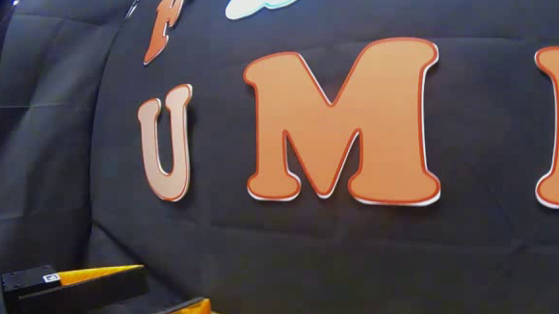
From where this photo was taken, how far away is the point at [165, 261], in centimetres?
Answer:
78.3 centimetres
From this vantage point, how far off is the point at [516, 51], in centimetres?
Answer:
34.1 centimetres
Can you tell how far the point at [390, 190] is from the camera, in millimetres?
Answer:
439 millimetres
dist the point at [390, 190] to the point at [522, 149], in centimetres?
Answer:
21.3 centimetres
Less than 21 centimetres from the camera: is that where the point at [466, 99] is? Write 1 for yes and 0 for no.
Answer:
0
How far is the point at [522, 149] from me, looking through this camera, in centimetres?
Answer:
33.8 centimetres
